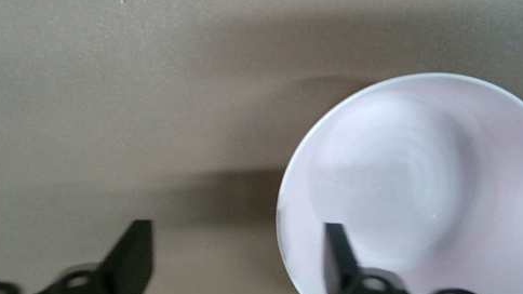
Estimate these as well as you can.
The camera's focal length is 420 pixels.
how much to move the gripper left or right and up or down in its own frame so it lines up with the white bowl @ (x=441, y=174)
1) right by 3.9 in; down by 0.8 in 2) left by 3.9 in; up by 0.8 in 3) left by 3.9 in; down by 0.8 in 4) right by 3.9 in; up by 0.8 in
4) right by 3.9 in; up by 0.8 in
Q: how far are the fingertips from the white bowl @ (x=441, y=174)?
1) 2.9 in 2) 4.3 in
2) 4.3 in
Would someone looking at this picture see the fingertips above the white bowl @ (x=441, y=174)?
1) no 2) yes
1) no
